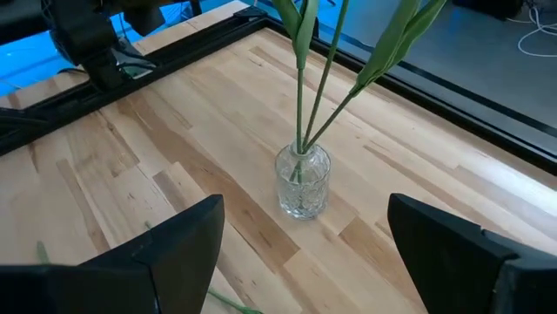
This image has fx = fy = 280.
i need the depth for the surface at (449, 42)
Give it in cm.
Approx. 225.2 centimetres.
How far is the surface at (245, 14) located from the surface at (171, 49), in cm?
Approx. 20.6 centimetres.
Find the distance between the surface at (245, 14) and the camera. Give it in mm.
Approx. 702 millimetres.
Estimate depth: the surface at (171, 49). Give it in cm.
Approx. 63.0 centimetres.
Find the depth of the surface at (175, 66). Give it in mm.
Approx. 597 millimetres.
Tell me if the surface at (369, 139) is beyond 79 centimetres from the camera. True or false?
False.
